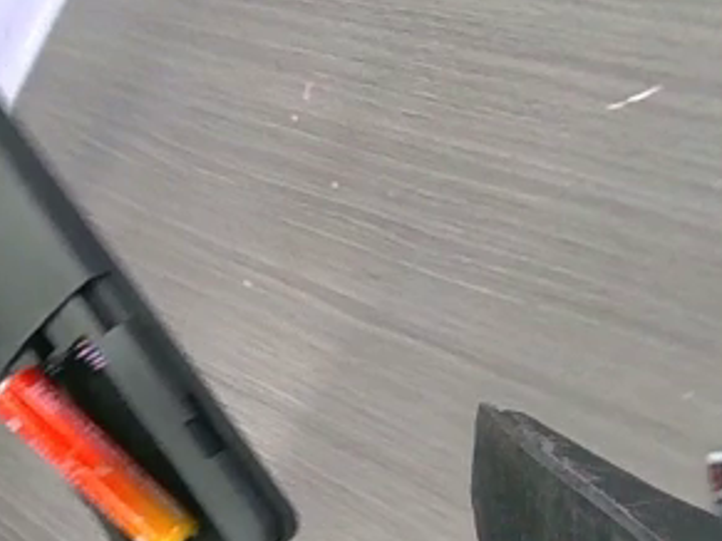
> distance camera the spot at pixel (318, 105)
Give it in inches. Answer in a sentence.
The camera is separated from the spot at pixel (318, 105) by 24.6 in.
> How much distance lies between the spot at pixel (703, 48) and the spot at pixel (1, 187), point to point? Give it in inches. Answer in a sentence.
From the spot at pixel (703, 48) to the spot at pixel (1, 187) it is 16.5 in.
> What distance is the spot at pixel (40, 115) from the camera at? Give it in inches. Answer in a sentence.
The estimated depth of the spot at pixel (40, 115) from the camera is 29.1 in.
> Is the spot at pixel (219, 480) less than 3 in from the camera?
No.
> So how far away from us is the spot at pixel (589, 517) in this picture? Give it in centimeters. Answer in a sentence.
The range from the camera to the spot at pixel (589, 517) is 11.0 cm.
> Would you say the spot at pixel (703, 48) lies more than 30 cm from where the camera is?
Yes.
